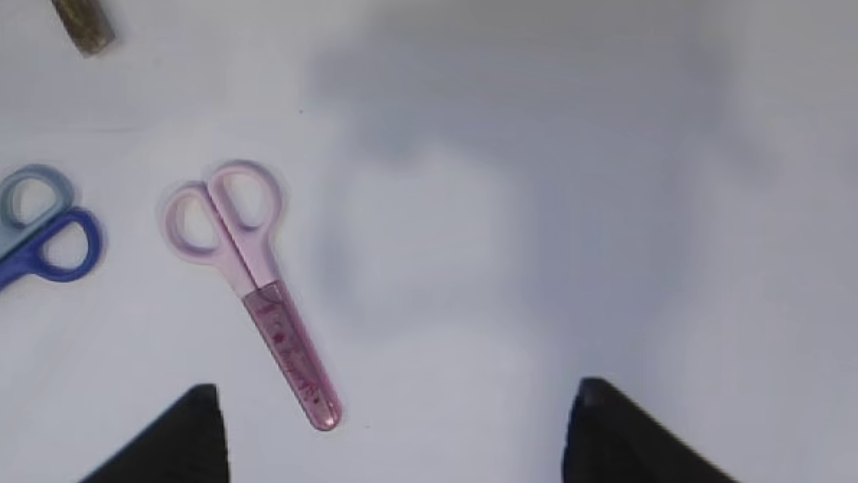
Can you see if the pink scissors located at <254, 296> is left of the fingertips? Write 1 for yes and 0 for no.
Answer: 1
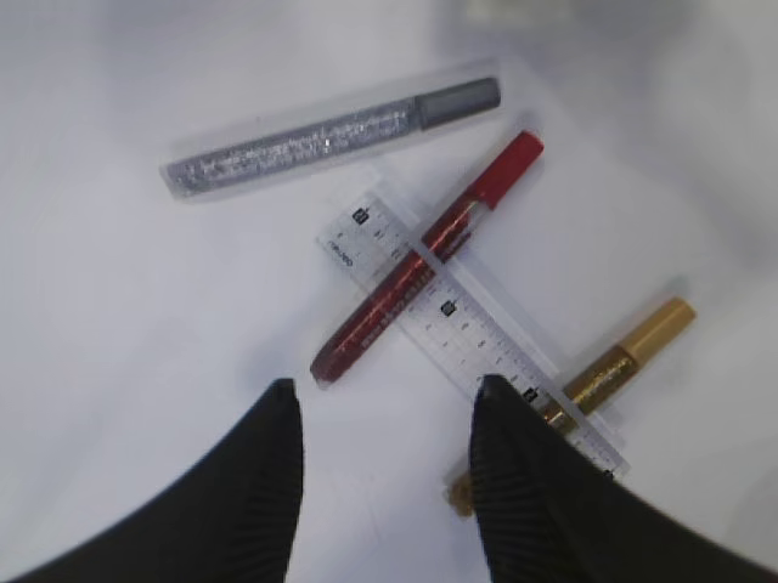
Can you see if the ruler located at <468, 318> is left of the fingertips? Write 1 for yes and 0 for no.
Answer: 0
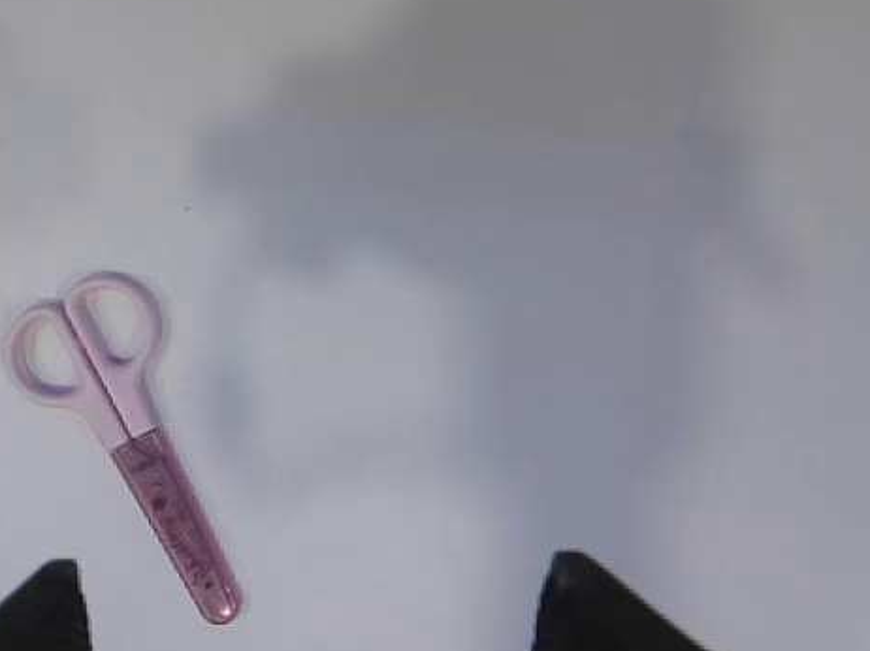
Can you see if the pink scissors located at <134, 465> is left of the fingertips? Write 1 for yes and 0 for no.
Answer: 1
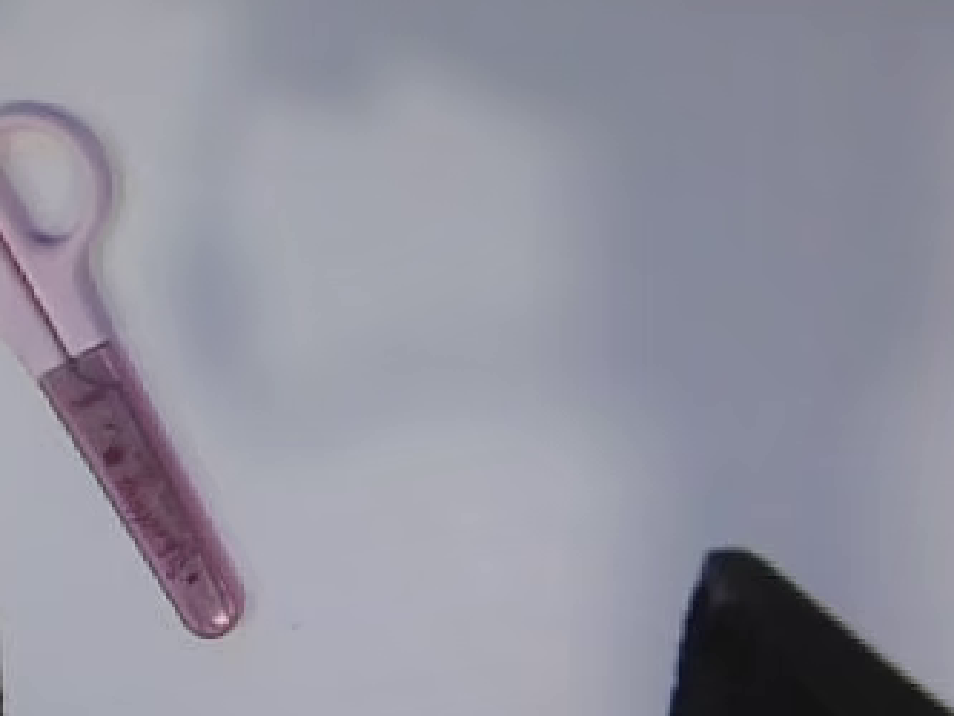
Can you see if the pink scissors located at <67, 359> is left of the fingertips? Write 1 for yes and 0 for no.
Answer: 1
